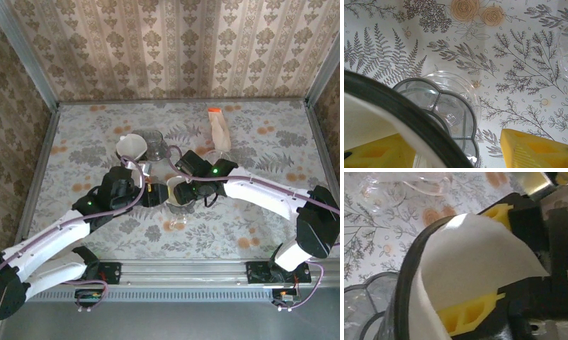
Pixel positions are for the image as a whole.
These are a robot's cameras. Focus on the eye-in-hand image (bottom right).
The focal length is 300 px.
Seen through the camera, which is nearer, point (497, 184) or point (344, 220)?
point (344, 220)

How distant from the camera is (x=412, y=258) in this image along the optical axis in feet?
0.352

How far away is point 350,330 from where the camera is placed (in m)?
0.153

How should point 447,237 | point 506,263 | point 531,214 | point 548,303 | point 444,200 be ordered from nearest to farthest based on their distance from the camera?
point 548,303 → point 447,237 → point 506,263 → point 531,214 → point 444,200

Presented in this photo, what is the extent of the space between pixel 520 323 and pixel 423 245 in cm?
4.5

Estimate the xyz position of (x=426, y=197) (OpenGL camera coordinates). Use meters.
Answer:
(-0.040, 0.079, -0.407)

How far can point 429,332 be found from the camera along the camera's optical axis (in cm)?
9.4

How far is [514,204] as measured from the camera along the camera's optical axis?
0.181 meters

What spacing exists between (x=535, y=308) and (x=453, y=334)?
3.4 centimetres

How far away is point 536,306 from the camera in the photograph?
10.8 centimetres

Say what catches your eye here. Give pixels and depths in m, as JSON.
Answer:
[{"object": "white paper coffee filter", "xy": [485, 255], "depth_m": 0.151}]

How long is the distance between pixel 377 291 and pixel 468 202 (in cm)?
33.0

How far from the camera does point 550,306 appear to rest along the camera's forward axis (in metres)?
0.107

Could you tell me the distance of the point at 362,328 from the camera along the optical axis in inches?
6.24

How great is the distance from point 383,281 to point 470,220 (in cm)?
7.3

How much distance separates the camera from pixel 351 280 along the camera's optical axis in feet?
0.907

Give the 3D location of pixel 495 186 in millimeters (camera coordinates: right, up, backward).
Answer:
(69, 126, -570)

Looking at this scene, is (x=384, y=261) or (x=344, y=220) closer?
(x=344, y=220)
